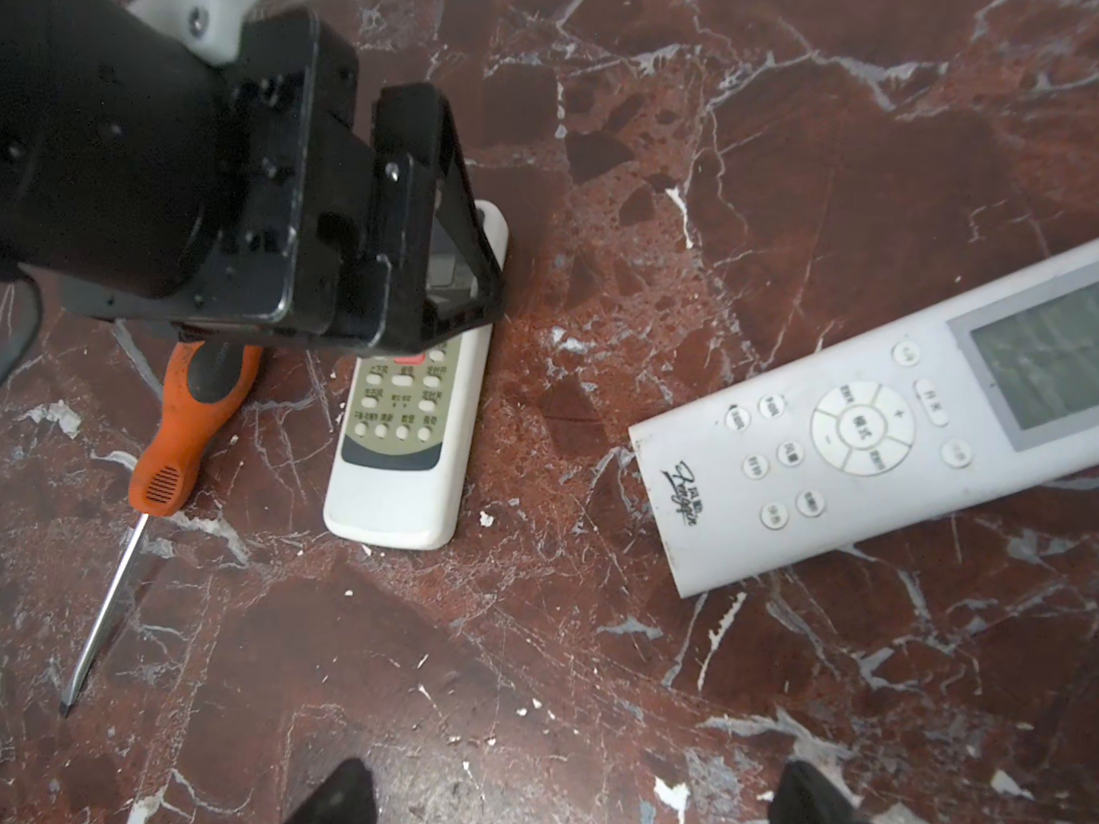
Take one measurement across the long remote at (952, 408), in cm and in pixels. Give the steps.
Real span ≈ 5.4 cm
Endpoints: (921, 311), (983, 501)
Apparent span = √((983 - 921)² + (501 - 311)²) = 200 px
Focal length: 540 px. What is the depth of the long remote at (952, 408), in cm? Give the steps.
Distance from the camera = focal length · real span / apparent span = 540 · 5.4 / 200 = 14.6 cm
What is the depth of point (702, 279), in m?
0.200
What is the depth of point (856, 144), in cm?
19.3
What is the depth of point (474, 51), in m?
0.260
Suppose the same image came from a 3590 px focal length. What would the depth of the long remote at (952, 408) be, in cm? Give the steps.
Distance from the camera = focal length · real span / apparent span = 3590 · 5.4 / 200 = 96.9 cm
